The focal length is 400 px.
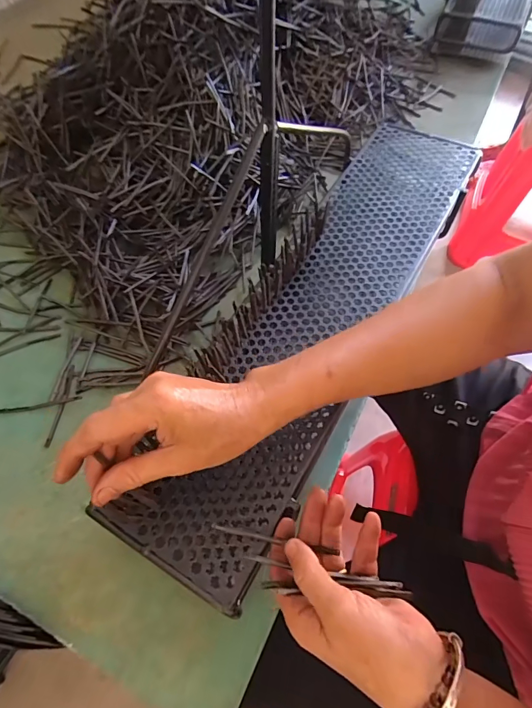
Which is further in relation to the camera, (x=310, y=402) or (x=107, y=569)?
(x=107, y=569)

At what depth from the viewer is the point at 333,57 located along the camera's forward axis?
0.712 m

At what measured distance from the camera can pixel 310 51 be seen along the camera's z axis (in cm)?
69.0

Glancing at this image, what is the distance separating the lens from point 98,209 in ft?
1.786

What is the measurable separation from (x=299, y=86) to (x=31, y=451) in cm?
69.4

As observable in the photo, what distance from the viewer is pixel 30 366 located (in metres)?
0.471

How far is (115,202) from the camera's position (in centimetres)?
55.3

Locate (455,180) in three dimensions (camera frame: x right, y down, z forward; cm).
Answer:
(24.0, -22.0, 50.7)

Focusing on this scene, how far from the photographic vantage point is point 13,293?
1.727ft

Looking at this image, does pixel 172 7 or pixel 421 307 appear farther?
pixel 172 7

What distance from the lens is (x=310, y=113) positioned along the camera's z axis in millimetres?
693

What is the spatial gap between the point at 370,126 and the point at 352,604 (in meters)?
0.720

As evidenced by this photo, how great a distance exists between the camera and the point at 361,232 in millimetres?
464

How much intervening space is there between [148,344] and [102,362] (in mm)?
57

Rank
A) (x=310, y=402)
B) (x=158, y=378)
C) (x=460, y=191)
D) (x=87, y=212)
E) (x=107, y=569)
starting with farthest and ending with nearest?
(x=87, y=212) > (x=460, y=191) > (x=107, y=569) > (x=310, y=402) > (x=158, y=378)

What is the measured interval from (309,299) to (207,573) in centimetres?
26.9

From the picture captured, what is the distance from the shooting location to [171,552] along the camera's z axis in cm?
29.5

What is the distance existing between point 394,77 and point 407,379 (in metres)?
0.699

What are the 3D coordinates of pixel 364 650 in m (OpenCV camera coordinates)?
(0.057, 0.171, 0.225)

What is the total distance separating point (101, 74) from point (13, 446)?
54.5 cm

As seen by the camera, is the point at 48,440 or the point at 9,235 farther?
the point at 9,235

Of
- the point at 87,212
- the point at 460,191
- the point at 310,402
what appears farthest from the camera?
the point at 87,212

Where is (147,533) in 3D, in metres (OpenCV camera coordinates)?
(-0.092, 0.140, 0.305)
